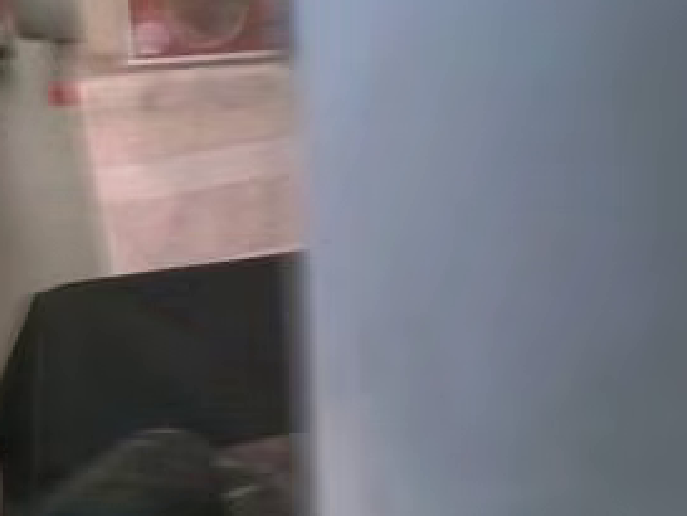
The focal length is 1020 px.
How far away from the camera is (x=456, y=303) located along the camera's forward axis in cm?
6.1

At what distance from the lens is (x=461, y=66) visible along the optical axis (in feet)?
0.187

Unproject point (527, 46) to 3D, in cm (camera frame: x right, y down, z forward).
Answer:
(1.0, -1.1, 5.4)

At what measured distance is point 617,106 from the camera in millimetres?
53

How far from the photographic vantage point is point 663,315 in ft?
0.183

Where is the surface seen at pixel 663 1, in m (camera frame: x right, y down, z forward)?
(0.016, -0.012, 0.050)

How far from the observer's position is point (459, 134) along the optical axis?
5.8 centimetres

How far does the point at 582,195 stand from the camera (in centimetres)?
5.5

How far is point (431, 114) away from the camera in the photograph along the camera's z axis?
0.059 meters

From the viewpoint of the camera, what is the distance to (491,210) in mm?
58

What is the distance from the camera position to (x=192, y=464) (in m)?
0.088

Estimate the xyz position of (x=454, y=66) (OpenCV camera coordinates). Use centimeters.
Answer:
(0.6, -1.1, 5.8)
